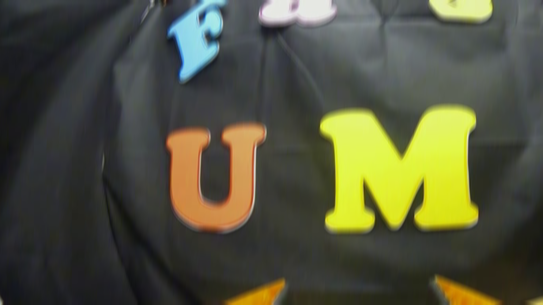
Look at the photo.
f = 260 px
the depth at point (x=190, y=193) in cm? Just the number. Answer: 60.9
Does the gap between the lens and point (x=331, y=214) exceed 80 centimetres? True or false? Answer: false
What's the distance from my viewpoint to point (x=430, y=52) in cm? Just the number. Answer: 45.3
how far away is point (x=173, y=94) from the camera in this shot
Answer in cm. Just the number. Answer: 67.1
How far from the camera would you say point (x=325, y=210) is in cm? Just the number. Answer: 49.6
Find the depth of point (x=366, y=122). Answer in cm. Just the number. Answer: 48.4
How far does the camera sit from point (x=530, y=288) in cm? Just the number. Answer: 29.5
